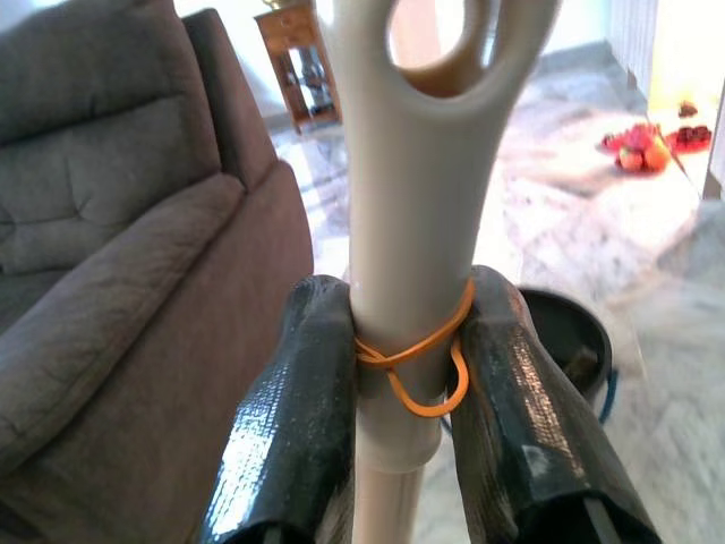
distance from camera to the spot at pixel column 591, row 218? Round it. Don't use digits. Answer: One hundred forty-four centimetres.
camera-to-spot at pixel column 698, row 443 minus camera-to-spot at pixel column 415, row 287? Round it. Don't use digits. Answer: Seventy-seven centimetres.
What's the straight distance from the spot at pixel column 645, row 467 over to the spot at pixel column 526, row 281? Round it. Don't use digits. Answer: Fifty-six centimetres.
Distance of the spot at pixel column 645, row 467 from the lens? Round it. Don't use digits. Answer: Eighty-four centimetres.
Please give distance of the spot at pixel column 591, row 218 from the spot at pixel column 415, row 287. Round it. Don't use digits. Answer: One hundred fifty-five centimetres.
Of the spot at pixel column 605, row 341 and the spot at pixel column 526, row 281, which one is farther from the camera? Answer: The spot at pixel column 526, row 281.
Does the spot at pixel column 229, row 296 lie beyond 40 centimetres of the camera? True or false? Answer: True.
